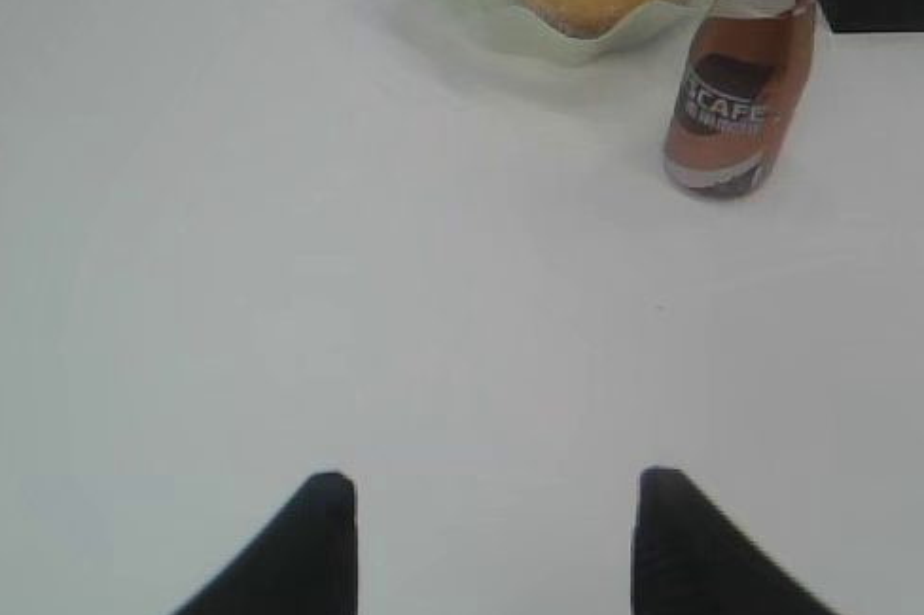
Which way should you move, and how far in each direction, so you point directly at the coffee bottle located at x=752, y=48? [centimetres] Just the number. Use signs: + is right and up.
[+11.9, +2.5]
find the forward offset of the coffee bottle located at x=752, y=48 from the fingertips along the approach axis
[centimetres] Just the number.
33.1
